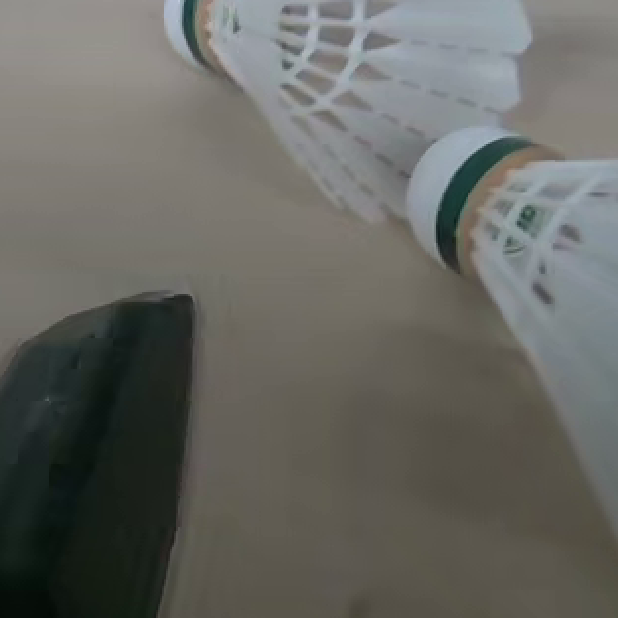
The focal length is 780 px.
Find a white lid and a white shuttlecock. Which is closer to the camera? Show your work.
White lid: at (447, 154), depth: about 12.6 cm
White shuttlecock: at (376, 30), depth: about 15.1 cm
Depths: 12.6 < 15.1
Closer to the camera: white lid
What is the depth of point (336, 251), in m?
0.137
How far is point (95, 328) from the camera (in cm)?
7.7
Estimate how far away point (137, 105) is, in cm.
16.9
